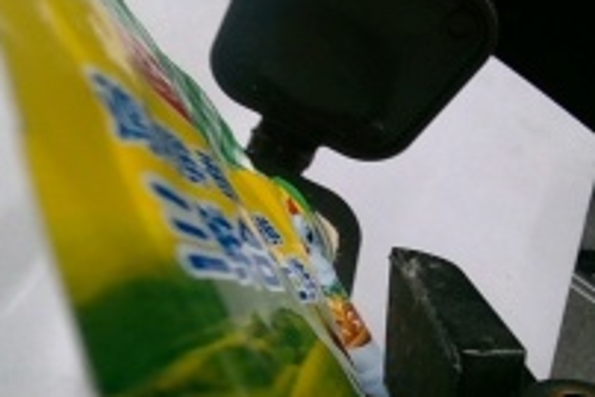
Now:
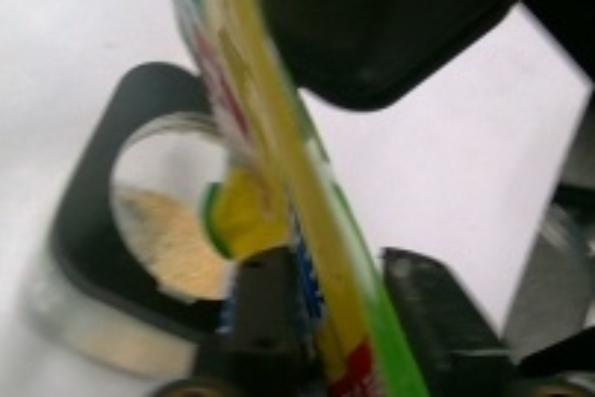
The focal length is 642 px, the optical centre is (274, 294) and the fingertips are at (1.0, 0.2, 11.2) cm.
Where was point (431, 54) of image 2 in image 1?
[433, 98]
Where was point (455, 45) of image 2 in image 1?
[451, 88]
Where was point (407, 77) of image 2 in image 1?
[416, 121]
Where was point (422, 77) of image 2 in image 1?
[428, 120]
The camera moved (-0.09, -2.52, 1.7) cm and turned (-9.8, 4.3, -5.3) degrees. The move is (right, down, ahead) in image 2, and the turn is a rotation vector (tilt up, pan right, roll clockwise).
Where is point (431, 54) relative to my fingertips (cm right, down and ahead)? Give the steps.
In image 1: (433, 98)
Lens distortion: small
Corrected for the turn = (433, 98) rotated by (9.8, -4.3, 5.3) degrees = (415, -11)
Parallax in y = -11 - 54 = -65 px
Pixels from centre = -11 - 294 = -305 px
Depth = (focal length × move down - pixels from centre × move ahead) / parallax = (642 × (-2.52) - (-305) × 1.7) / (-65) = (-1617.84 - (-518.5)) / (-65) = -1099.34 / (-65) = 16.9 cm
Right of the camera = (x - centre x) × depth / focal length = (431 - 274) × 16.9 / 642 = 4.1 cm
Down from the camera = (y - centre y) × depth / focal length = (54 - 294) × 16.9 / 642 = -6.3 cm
From the fingertips = (right, down, depth) - fingertips = (4.1, -6.3, 16.9) - (1.0, 0.2, 11.2) = (3.1, -6.5, 5.7) cm
Would the fingertips close on that exact spot? no
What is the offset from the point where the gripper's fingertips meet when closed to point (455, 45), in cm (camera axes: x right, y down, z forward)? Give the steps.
In image 1: (451, 88)
Lens distortion: small
Corrected for the turn = (451, 88) rotated by (9.8, -4.3, 5.3) degrees = (435, -19)
Parallax in y = -19 - 45 = -64 px
Pixels from centre = -19 - 294 = -313 px
Depth = (focal length × move down - pixels from centre × move ahead) / parallax = (642 × (-2.52) - (-313) × 1.7) / (-64) = (-1617.84 - (-532.1)) / (-64) = -1085.74 / (-64) = 17.0 cm
Right of the camera = (x - centre x) × depth / focal length = (455 - 274) × 17.0 / 642 = 4.8 cm
Down from the camera = (y - centre y) × depth / focal length = (45 - 294) × 17.0 / 642 = -6.6 cm
From the fingertips = (right, down, depth) - fingertips = (4.8, -6.6, 17.0) - (1.0, 0.2, 11.2) = (3.8, -6.8, 5.8) cm
Would the fingertips close on that exact spot? no
